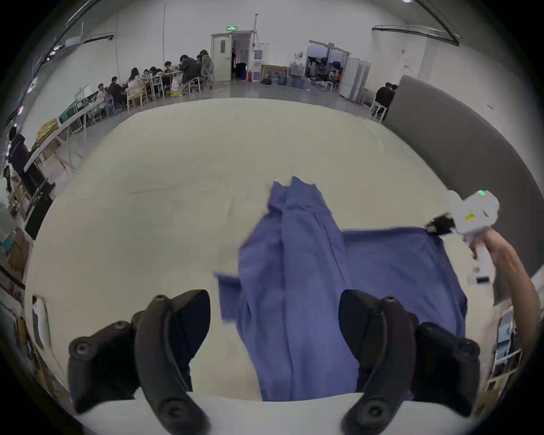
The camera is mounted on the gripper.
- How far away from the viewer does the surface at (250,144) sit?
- 449 millimetres.
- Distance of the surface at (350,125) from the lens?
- 720 millimetres.
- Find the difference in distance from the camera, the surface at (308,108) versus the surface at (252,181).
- 454 millimetres.
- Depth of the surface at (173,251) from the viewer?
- 231 millimetres.
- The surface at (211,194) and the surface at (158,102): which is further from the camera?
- The surface at (158,102).
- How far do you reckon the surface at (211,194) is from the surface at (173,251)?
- 136 millimetres.
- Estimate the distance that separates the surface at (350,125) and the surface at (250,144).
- 632 millimetres.
